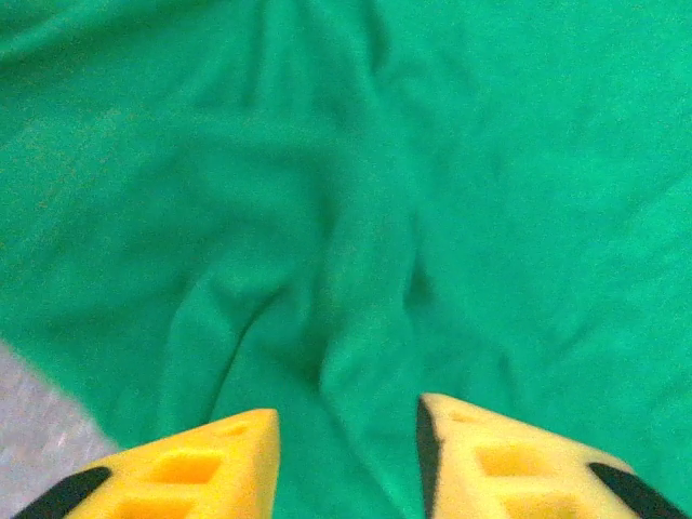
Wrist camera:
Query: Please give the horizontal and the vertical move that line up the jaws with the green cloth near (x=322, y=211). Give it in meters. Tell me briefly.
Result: Jog 0.010 m to the left and 0.014 m up.
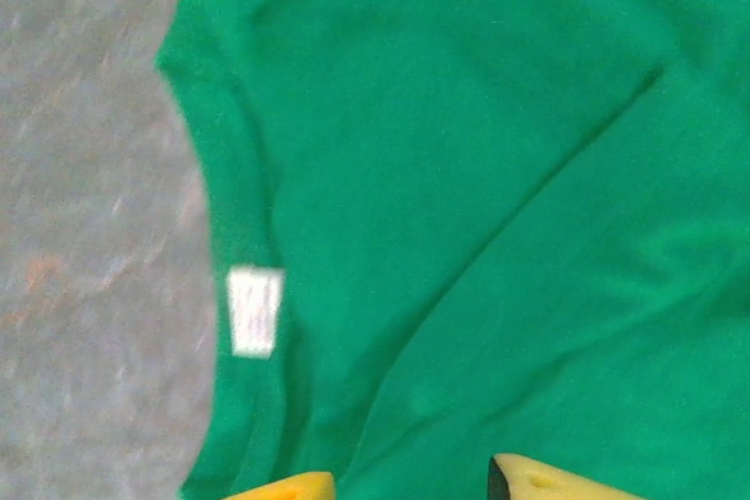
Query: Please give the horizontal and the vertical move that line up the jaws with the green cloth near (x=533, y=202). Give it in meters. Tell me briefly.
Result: Jog 0.040 m to the right and 0.028 m up.
